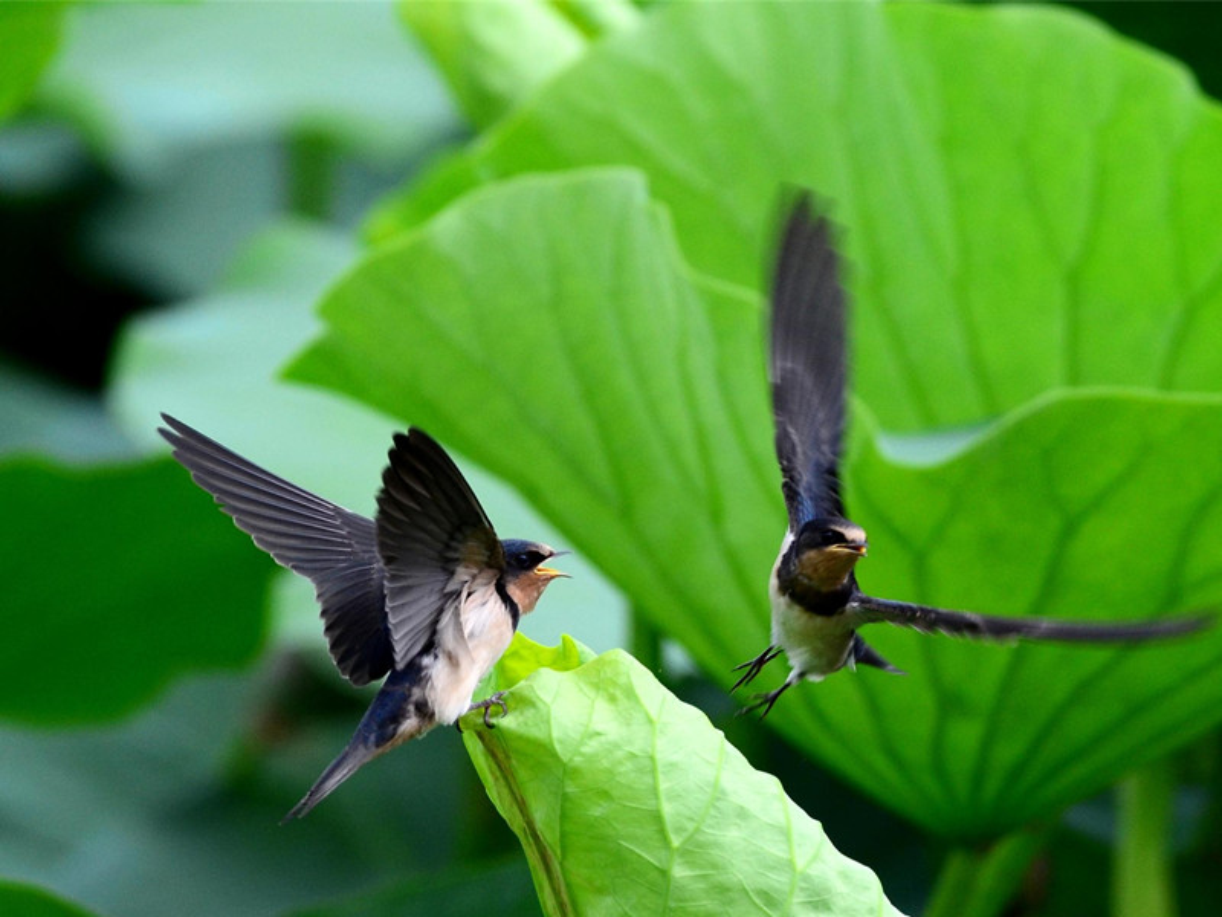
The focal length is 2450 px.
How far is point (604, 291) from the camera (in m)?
1.273
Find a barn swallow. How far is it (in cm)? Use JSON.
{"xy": [817, 502], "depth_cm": 97.6}
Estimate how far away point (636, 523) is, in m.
1.256
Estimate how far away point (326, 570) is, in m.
0.905
